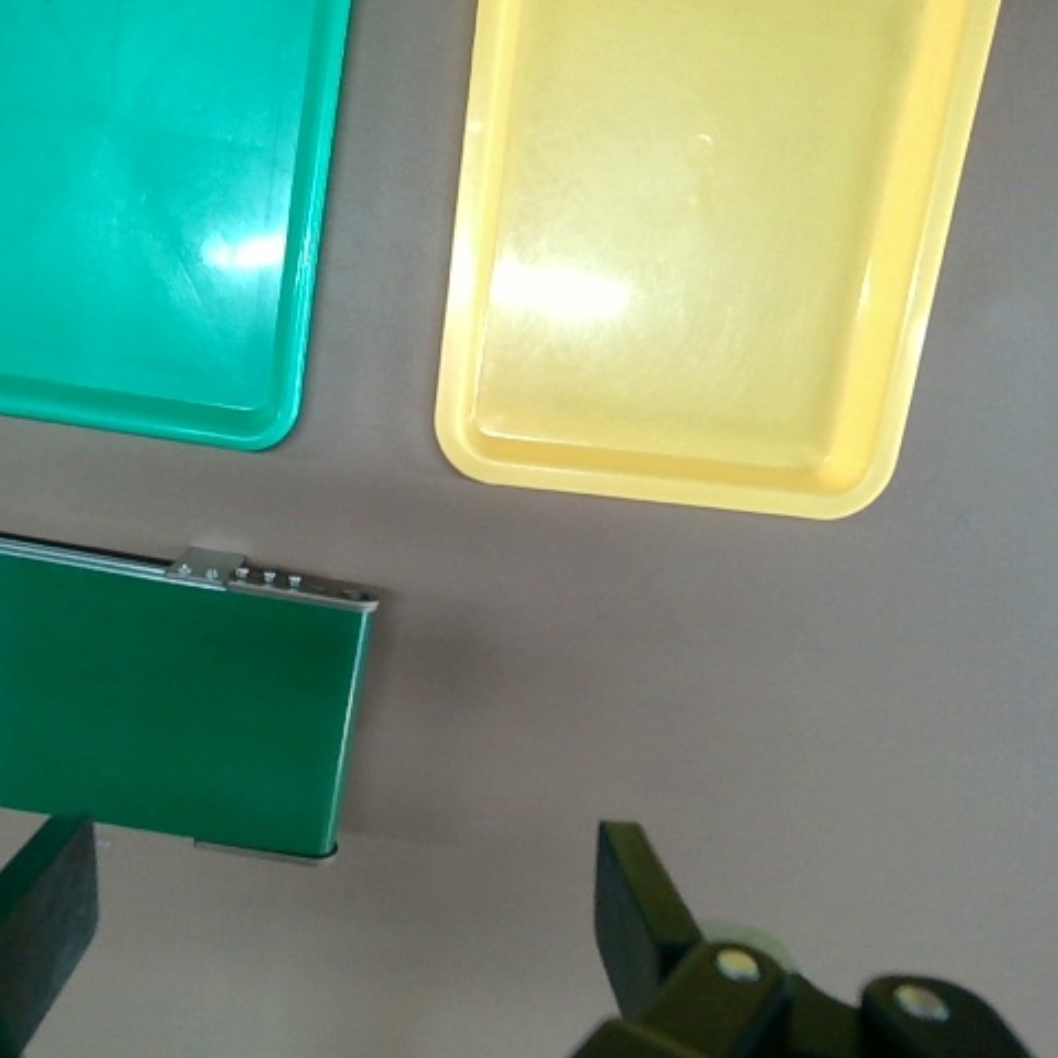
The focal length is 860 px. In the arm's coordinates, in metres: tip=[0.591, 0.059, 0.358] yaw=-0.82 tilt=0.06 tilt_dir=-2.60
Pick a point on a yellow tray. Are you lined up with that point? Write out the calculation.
Yellow tray: pixel (706, 186)
Where the gripper would land: (394, 530)
Error right in the image ≈ 0.178 m
Error up in the image ≈ 0.196 m
Image right, in the arm's axes = (cos(yaw), sin(yaw)) = (cos(-0.82), sin(-0.82)) = (0.682, -0.731)
Image up, in the arm's axes = (-sin(yaw), cos(yaw)) = (0.731, 0.682)
Move = error right * image right + error up * image up = 0.178 * (0.682, -0.731) + 0.196 * (0.731, 0.682) = (0.265, 0.004) m
New position = tip + move = (0.591, 0.059) + (0.265, 0.004) = (0.856, 0.063) m
Distance to move = sqrt(0.265^2 + 0.004^2) = 0.265 m
Lined up (within 0.02 m)? 0.265 >= 0.02, so no
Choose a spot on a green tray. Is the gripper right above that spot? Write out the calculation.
Green tray: pixel (93, 177)
Where the gripper would land: (394, 530)
Error right in the image ≈ -0.168 m
Error up in the image ≈ 0.205 m
Image right, in the arm's axes = (cos(yaw), sin(yaw)) = (cos(-0.82), sin(-0.82)) = (0.682, -0.731)
Image up, in the arm's axes = (-sin(yaw), cos(yaw)) = (0.731, 0.682)
Move = error right * image right + error up * image up = -0.168 * (0.682, -0.731) + 0.205 * (0.731, 0.682) = (0.035, 0.263) m
New position = tip + move = (0.591, 0.059) + (0.035, 0.263) = (0.626, 0.322) m
Distance to move = sqrt(0.035^2 + 0.263^2) = 0.265 m
Lined up (within 0.02 m)? 0.265 >= 0.02, so no
